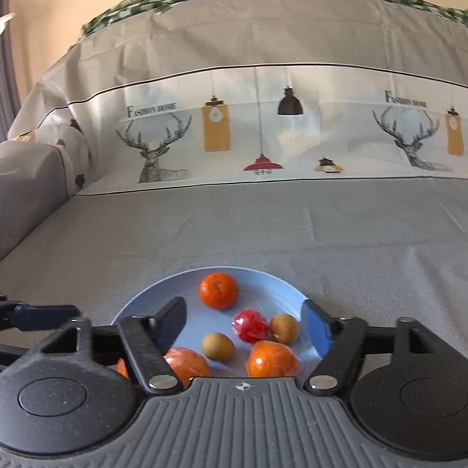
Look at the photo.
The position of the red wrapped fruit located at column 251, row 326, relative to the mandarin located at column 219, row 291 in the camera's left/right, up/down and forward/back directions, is 30 mm to the right, 24 mm down and 36 mm back.
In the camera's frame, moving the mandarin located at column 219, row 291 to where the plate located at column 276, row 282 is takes 56 mm to the right, 7 mm up and 8 mm forward.
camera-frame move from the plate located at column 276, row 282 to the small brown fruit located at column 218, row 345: 53 mm to the left, 44 mm down and 57 mm back
